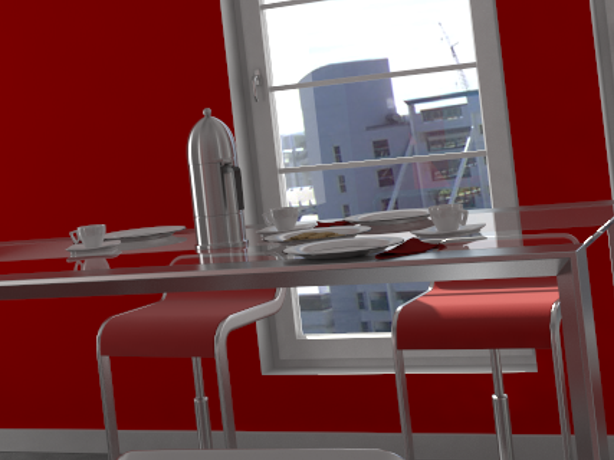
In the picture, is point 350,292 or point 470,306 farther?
point 350,292

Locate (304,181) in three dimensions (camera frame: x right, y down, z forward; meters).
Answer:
(-0.01, -0.18, 4.79)

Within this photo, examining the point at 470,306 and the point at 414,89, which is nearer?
the point at 470,306

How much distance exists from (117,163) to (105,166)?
0.17ft

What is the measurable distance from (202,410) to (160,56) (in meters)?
1.67

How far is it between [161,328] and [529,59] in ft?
5.42

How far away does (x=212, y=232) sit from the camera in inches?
102

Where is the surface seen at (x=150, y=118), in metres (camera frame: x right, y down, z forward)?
(-0.60, -0.42, 4.83)

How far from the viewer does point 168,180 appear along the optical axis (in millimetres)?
4839

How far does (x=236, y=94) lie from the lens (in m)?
4.76

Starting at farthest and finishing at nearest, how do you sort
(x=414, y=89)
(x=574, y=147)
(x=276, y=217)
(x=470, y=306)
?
1. (x=414, y=89)
2. (x=574, y=147)
3. (x=470, y=306)
4. (x=276, y=217)

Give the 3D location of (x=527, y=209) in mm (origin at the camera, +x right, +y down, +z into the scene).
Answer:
(462, -47, 2782)

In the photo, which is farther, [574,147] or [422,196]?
[422,196]

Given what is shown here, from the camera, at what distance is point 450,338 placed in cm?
318

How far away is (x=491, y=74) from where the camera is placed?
4482mm

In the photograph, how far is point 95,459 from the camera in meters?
4.99

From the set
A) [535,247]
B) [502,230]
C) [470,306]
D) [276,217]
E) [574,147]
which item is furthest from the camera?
[574,147]

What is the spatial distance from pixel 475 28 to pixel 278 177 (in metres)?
0.91

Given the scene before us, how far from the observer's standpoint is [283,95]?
4.77 m

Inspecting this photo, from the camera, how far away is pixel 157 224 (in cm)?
488

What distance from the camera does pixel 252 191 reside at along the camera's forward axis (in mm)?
4837

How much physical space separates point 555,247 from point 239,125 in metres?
2.78

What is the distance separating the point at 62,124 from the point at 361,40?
124 cm
